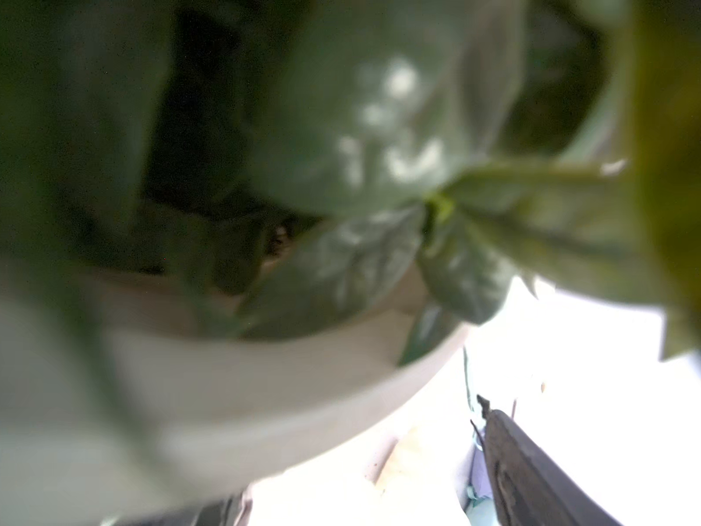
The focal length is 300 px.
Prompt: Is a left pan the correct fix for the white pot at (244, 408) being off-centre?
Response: Yes

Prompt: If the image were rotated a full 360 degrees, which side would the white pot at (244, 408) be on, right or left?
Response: Left

